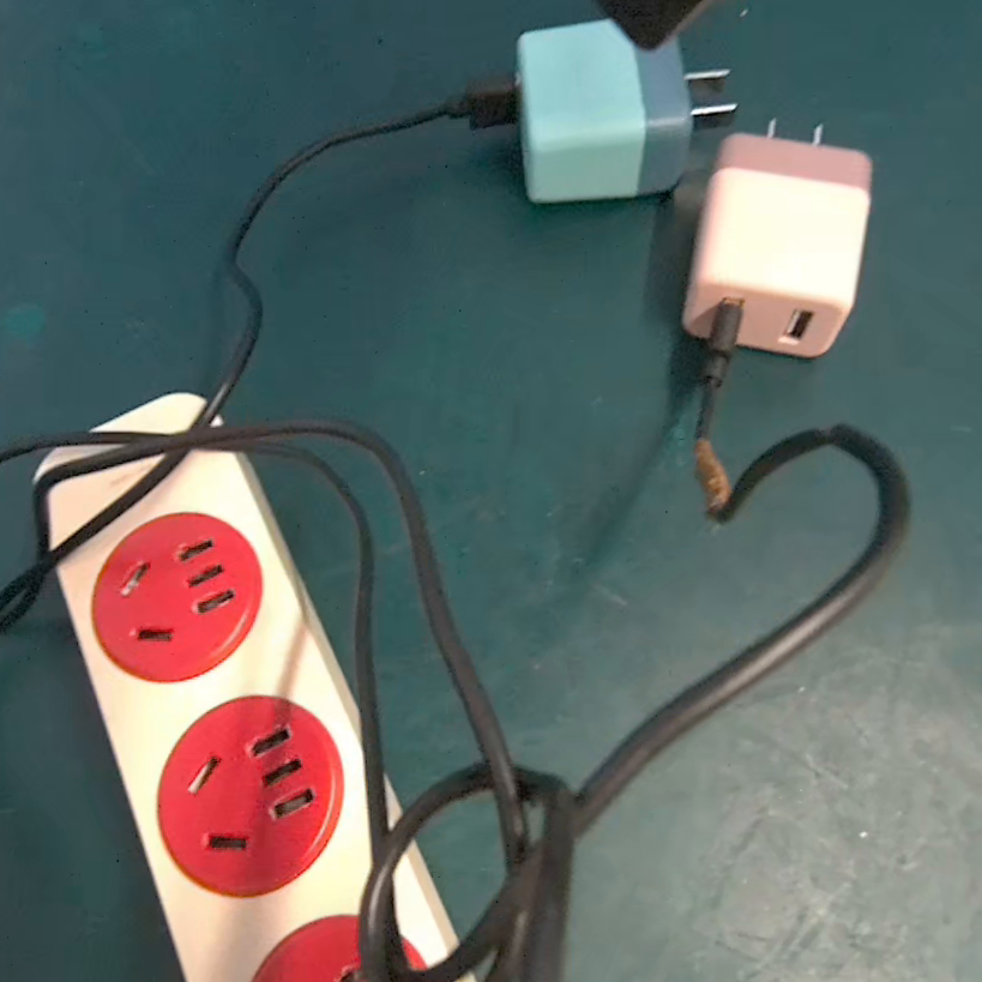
Which side of the blue adapter at pixel column 591, row 119 would I tap, right or left as seen in the image, to move it closer to the pink adapter at pixel column 783, row 245? -> Left
In top-left-origin pixel coordinates, would checking whether the y of the blue adapter at pixel column 591, row 119 is below the y of the power strip at pixel column 249, row 796 numerically return true? -> Yes
To drag a cursor across this photo from the pink adapter at pixel column 783, row 245 to the power strip at pixel column 249, row 796, which way would you move the mouse, left or right? -> Left
Splitting the photo down the middle, which half would be safe to throw away if the power strip at pixel column 249, row 796 is needed, left or right? -> Right
Ranked by vertical place in the image, with rank 1 nearest the top edge, which of the power strip at pixel column 249, row 796 or the pink adapter at pixel column 783, row 245 has the lower-numbered rank? -> The pink adapter
